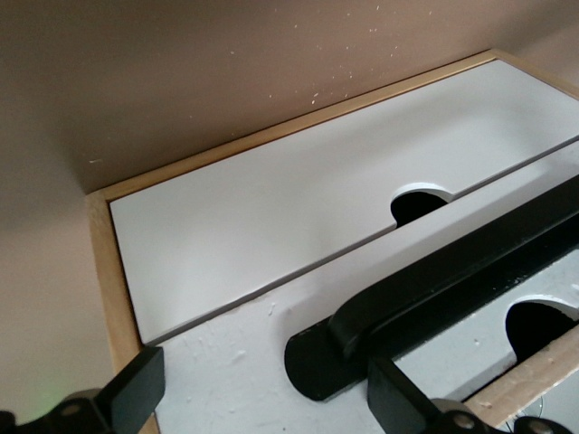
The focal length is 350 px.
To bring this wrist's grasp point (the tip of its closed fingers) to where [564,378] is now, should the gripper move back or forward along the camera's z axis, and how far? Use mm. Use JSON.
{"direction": "back", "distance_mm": 19}

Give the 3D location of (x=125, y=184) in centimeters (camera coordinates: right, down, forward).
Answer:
(-10.9, -2.3, 22.7)

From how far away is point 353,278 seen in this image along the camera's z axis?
0.186 metres

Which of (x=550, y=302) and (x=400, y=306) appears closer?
(x=400, y=306)

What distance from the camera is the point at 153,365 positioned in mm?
138

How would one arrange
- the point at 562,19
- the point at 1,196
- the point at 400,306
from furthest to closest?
the point at 562,19, the point at 1,196, the point at 400,306

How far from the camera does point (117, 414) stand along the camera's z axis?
0.363 feet

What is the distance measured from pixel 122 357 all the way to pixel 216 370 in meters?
0.045

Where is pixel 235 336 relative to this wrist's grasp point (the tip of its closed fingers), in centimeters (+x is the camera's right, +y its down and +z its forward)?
(-1.7, -0.6, 0.5)

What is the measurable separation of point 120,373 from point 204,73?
162 mm

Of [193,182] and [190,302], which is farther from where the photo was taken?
[193,182]

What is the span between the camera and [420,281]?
15.8 centimetres

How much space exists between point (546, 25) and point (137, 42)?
36.7cm

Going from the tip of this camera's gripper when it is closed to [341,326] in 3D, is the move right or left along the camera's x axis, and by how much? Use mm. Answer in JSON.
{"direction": "right", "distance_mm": 31}

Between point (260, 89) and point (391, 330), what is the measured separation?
16.7 centimetres

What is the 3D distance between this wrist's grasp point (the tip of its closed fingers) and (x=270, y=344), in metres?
0.004

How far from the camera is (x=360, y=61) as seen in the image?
0.830 ft

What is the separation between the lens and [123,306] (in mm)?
180

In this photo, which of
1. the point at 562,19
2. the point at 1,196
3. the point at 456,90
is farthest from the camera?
the point at 562,19

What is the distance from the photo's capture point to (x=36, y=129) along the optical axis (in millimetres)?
180

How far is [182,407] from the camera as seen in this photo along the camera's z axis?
0.150m

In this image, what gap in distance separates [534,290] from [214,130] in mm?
206

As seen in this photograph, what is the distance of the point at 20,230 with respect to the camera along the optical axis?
8.39 inches

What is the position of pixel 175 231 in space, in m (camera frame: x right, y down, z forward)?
(-0.070, 0.006, 0.210)

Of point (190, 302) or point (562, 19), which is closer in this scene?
point (190, 302)

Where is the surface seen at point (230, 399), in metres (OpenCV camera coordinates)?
(-0.027, 0.078, 0.152)

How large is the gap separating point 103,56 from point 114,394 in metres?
0.155
